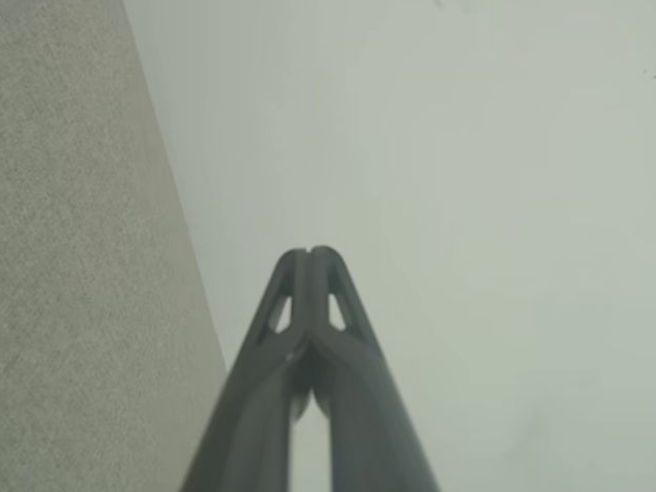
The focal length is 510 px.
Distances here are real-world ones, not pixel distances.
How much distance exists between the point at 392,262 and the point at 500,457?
0.538 meters

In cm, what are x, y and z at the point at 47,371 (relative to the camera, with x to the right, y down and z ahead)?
(-12.4, 5.5, 22.8)

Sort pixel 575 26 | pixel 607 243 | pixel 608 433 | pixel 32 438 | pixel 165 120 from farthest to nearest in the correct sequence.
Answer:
pixel 608 433
pixel 607 243
pixel 165 120
pixel 575 26
pixel 32 438

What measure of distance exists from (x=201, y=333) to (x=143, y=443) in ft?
0.439

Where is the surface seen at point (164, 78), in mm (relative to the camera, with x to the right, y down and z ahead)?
(-182, -187, 562)

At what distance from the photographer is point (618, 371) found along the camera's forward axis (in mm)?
850

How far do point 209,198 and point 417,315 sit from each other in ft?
1.157

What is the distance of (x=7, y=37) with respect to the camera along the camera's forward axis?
21.0 cm

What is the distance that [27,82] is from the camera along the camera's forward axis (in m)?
0.223

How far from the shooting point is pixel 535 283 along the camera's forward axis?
735 mm

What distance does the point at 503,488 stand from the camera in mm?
1061

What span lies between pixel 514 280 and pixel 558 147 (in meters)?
0.210

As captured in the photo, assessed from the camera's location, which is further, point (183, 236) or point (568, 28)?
point (568, 28)

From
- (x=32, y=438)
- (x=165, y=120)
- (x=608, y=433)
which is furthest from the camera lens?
(x=608, y=433)

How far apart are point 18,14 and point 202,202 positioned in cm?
44.5

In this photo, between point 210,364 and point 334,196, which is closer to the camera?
point 210,364

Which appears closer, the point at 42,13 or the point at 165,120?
the point at 42,13

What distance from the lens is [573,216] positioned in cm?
66.7

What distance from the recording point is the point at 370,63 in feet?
1.799

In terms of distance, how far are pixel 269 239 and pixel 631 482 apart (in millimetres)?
872

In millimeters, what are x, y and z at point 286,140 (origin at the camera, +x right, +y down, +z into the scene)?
(-50, -128, 606)

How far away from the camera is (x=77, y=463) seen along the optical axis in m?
0.249

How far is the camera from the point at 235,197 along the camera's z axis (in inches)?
25.81
